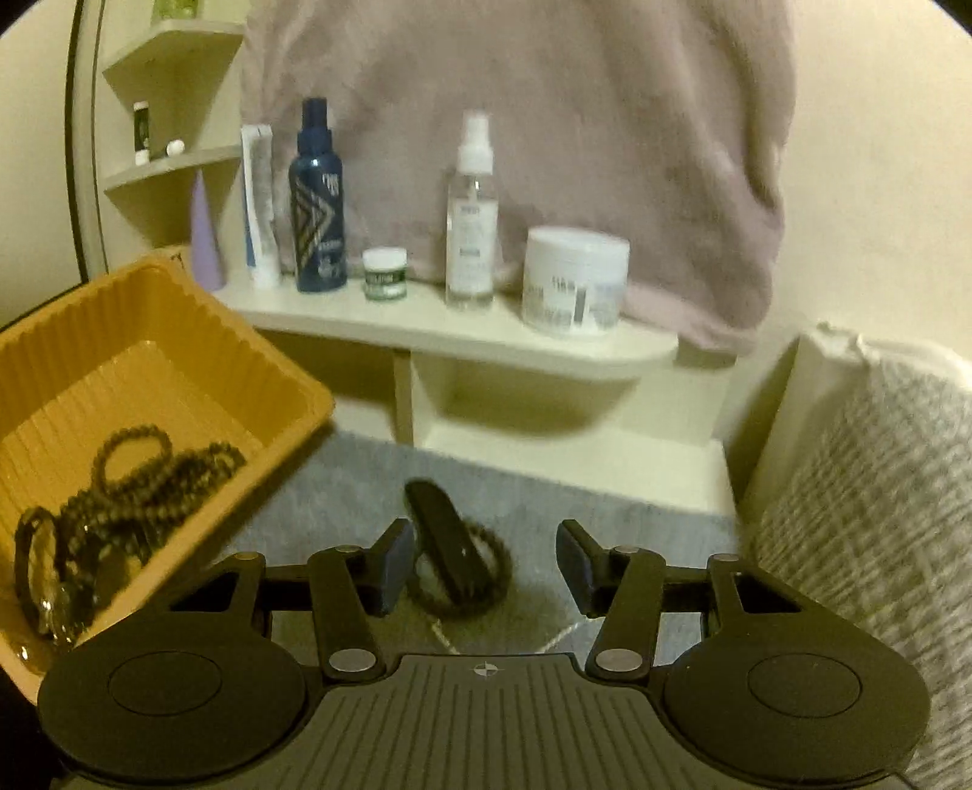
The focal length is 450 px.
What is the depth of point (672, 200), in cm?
25.5
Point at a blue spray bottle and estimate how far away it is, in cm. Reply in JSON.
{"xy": [319, 202], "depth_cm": 29.1}
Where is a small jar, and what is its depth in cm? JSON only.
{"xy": [384, 274], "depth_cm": 30.2}
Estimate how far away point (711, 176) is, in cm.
23.4
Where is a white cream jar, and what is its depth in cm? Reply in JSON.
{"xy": [574, 281], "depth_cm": 24.8}
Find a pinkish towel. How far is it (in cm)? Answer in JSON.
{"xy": [546, 122], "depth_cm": 25.3}
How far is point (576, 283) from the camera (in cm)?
24.8
